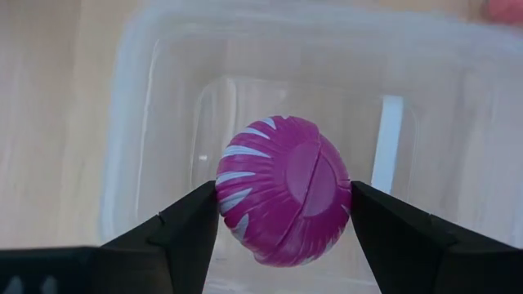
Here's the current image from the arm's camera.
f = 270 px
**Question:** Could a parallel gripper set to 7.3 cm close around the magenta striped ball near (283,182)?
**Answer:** Yes.

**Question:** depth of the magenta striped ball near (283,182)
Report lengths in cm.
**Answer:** 8.6

